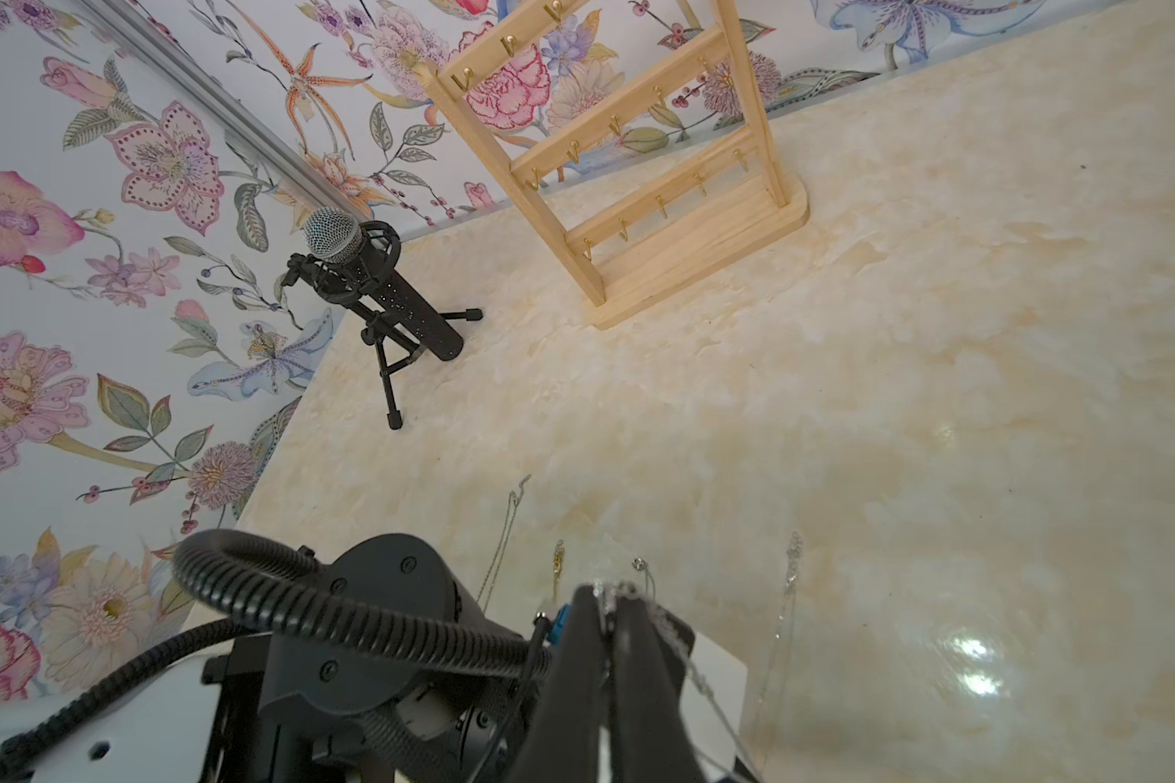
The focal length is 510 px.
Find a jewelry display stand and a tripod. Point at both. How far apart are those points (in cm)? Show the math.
Jewelry display stand: pixel (740, 219), depth ≈ 51.1 cm
Tripod: pixel (355, 279), depth ≈ 51.3 cm
Difference in the image plane ≈ 39.0 cm
Depth difference = 51.3 − 51.1 = 0.2 cm
Straight-line distance = √(difference in the image plane² + depth difference²) = √(39.0² + 0.2²) = 39.0 cm
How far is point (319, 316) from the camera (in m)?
0.90
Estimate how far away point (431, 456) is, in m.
0.58
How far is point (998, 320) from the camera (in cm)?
35.4
